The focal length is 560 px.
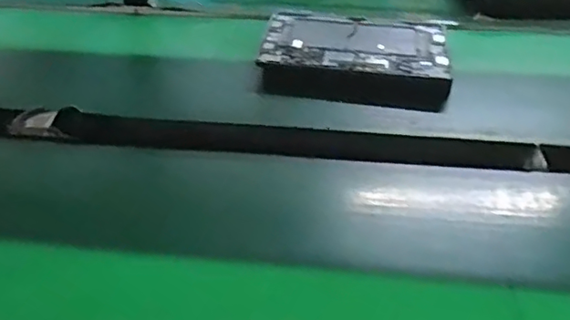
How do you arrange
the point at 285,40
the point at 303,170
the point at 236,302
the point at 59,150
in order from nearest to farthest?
the point at 236,302 < the point at 59,150 < the point at 303,170 < the point at 285,40

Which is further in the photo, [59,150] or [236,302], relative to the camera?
[59,150]

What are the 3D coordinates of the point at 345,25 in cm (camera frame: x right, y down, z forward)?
(9.0, -20.5, 85.9)

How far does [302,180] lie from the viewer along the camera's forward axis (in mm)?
730

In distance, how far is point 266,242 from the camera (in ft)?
2.432

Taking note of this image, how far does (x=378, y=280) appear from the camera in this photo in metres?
0.493

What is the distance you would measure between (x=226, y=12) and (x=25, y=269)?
622mm

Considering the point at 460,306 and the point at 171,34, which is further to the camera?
the point at 171,34

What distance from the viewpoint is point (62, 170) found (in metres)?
0.645

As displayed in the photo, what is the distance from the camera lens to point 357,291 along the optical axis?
1.598ft

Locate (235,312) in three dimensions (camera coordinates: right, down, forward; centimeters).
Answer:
(-4.2, 12.9, 47.9)

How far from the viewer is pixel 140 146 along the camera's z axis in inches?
26.71

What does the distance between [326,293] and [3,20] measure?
0.885m

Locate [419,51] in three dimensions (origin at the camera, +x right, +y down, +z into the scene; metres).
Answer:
(0.185, -0.150, 0.790)

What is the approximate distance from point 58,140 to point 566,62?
771 mm

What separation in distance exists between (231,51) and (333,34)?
0.804ft

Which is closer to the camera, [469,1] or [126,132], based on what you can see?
[126,132]

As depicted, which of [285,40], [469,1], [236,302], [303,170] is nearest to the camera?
[236,302]

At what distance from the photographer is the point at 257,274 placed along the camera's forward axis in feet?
1.618

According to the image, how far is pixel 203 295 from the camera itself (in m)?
0.489

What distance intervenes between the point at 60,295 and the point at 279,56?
428 mm

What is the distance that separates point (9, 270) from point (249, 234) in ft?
1.031

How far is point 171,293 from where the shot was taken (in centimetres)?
49.3
